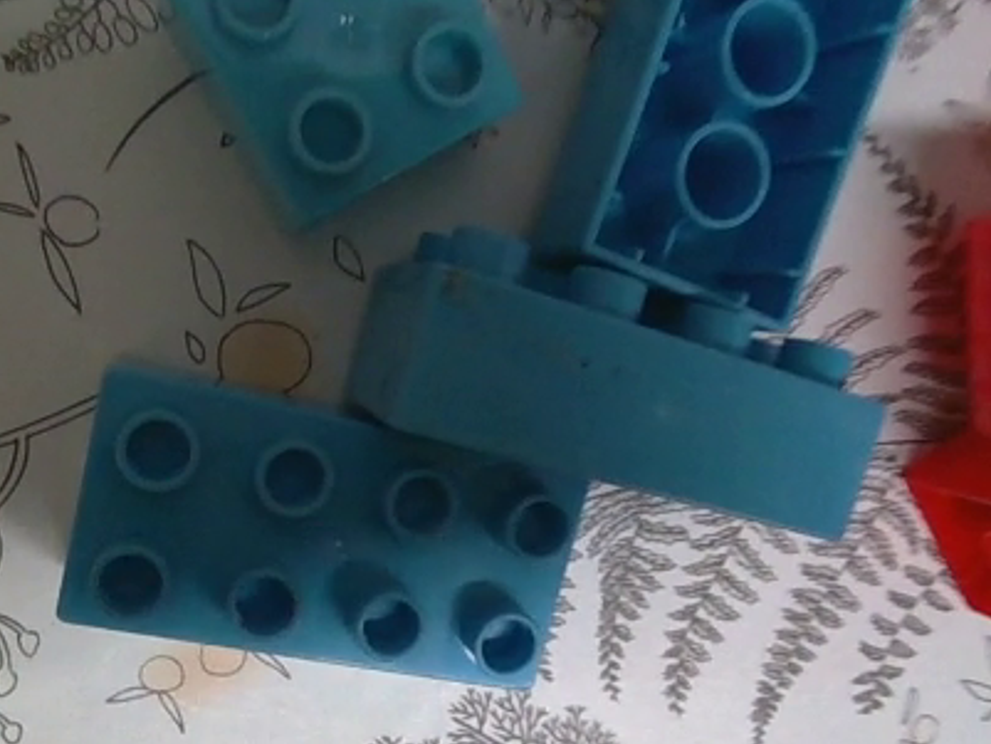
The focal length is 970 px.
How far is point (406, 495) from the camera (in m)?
0.12
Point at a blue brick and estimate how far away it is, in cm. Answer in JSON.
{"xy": [250, 522], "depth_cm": 11.6}
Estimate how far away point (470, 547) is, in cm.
12.5
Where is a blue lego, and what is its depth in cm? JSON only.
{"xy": [339, 30], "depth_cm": 10.8}
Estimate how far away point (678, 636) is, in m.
0.16
